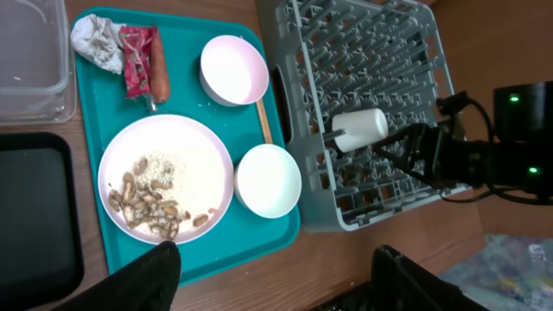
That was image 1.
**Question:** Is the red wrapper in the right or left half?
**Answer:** Left.

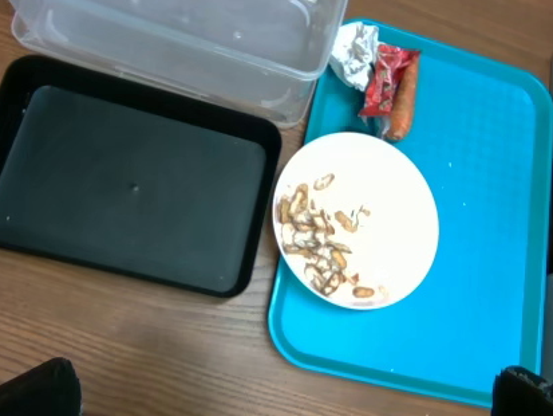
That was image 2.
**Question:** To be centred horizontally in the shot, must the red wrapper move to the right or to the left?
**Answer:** Left.

